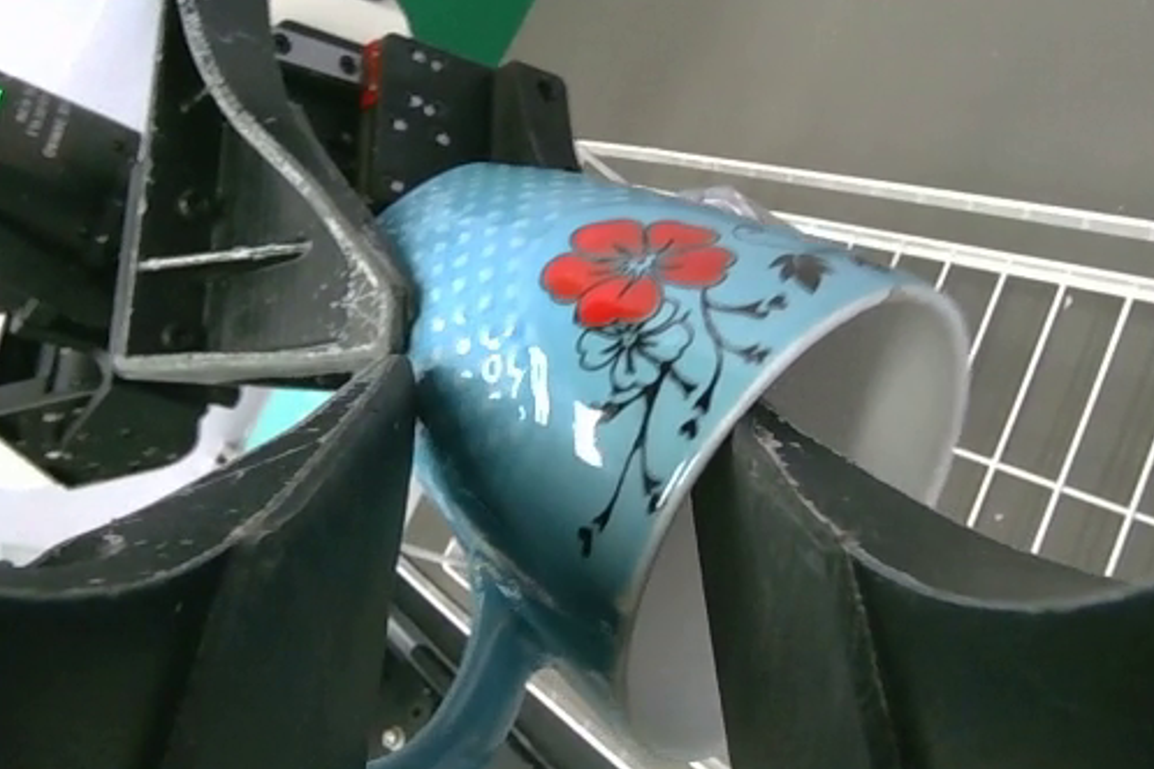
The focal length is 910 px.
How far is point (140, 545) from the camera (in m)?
0.074
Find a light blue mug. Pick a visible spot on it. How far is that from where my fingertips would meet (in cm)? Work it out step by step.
Where the fingertips would meet: at (549, 374), depth ≈ 14.9 cm
Light blue mug: at (601, 325), depth ≈ 12.9 cm
Ahead = object depth - fingertip depth = 12.9 - 14.9 = -2.0 cm
Right of the fingertips ≈ 0.8 cm
Down from the fingertips ≈ -1.0 cm
Distance = sqrt(ahead^2 + right^2 + down^2) = sqrt((-2.0)^2 + 0.8^2 + (-1.0)^2) = 2.4 cm
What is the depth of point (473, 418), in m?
0.137
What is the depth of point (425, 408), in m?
0.146
